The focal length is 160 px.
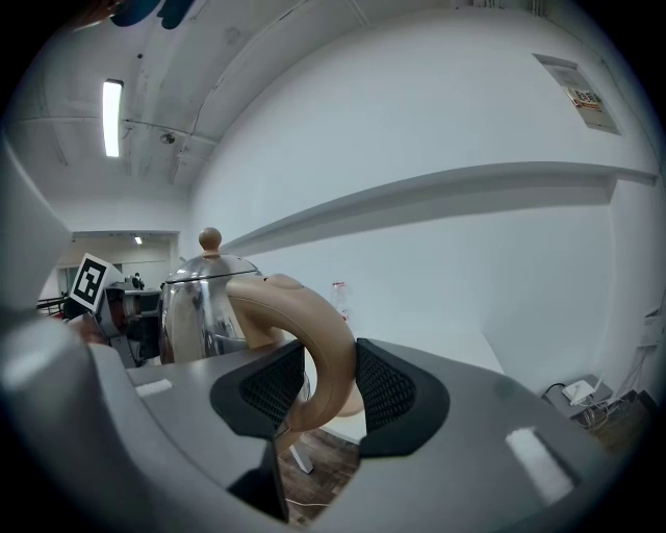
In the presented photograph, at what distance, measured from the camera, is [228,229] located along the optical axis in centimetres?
134.6

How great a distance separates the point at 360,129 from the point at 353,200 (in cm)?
35.9

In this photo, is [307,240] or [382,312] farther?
[307,240]

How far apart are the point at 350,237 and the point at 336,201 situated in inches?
8.56

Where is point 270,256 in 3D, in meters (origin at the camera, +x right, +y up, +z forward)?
(-0.529, 0.068, 1.261)

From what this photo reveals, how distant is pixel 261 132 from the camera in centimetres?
101.9

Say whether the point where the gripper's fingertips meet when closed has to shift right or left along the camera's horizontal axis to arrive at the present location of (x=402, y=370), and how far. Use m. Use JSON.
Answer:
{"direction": "right", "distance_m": 0.040}

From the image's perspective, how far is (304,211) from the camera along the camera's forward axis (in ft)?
2.79

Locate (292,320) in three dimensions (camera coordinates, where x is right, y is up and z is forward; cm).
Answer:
(-2.5, -3.4, 9.3)

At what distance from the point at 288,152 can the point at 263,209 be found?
1.377 ft

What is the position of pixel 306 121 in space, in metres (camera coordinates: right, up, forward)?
(-0.168, 0.901, 0.777)

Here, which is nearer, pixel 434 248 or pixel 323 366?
pixel 323 366

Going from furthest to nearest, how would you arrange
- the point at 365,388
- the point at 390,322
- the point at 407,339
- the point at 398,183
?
the point at 390,322, the point at 407,339, the point at 398,183, the point at 365,388

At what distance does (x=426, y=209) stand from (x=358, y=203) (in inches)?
13.61

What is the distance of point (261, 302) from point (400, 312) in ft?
2.64

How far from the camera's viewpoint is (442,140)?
447mm

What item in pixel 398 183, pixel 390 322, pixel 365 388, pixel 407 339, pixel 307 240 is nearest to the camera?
pixel 365 388

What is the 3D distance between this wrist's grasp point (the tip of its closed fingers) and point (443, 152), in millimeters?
738

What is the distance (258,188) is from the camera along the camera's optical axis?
1.04m

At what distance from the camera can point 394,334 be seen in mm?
759

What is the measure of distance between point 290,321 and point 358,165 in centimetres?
75.3

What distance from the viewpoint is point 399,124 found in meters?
0.53

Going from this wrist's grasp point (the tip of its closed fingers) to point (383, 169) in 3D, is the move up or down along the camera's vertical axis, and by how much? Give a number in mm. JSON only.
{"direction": "up", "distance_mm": 458}

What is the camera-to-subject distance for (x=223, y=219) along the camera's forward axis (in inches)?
55.42

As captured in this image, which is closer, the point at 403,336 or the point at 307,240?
the point at 403,336

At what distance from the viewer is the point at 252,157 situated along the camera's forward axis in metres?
1.09

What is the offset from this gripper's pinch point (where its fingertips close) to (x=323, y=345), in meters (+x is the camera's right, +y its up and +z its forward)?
(0.001, 0.002, -0.014)
